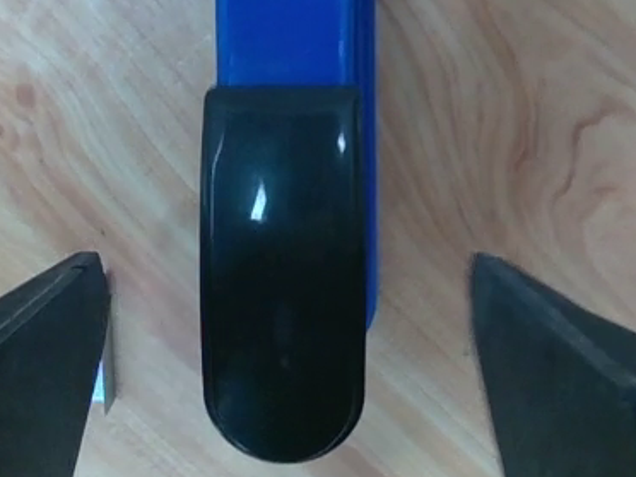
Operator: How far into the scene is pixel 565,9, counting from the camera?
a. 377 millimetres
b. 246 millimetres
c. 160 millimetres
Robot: c
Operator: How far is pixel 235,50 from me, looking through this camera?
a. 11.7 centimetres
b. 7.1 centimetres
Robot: a
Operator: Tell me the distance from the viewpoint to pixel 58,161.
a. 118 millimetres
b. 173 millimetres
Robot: b
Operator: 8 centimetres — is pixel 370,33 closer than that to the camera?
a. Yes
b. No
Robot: b
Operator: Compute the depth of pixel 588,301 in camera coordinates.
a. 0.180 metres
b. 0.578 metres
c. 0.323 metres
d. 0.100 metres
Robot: a
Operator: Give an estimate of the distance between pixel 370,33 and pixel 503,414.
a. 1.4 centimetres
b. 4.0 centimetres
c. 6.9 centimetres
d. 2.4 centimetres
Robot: c
